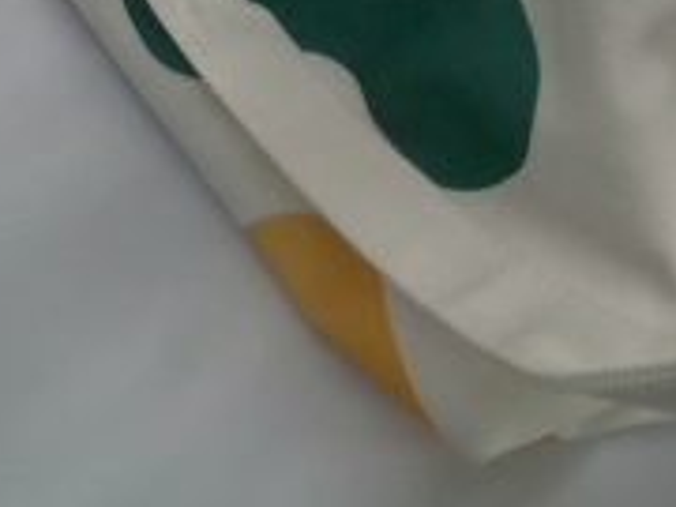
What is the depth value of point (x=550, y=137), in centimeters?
about 16.4 centimeters
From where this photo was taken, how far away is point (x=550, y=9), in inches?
about 6.2 inches
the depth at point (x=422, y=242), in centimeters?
about 18.0 centimeters
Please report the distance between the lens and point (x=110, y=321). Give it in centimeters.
about 20.8 centimeters
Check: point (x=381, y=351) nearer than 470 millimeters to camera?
yes
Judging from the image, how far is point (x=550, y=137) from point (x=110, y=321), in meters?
about 0.117 meters
